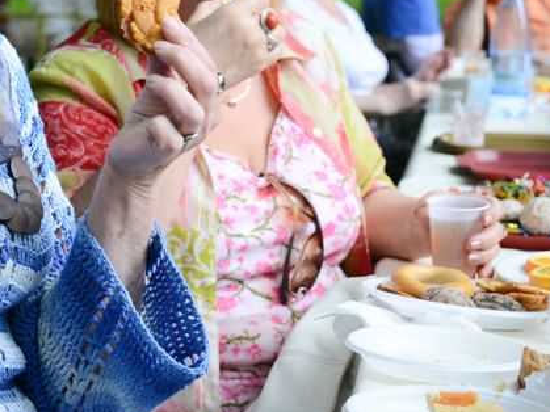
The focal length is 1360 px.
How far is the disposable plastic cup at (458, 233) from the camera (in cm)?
270.6
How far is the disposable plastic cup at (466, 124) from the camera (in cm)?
425.4
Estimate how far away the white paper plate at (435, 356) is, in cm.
213.5
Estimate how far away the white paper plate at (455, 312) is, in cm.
231.8
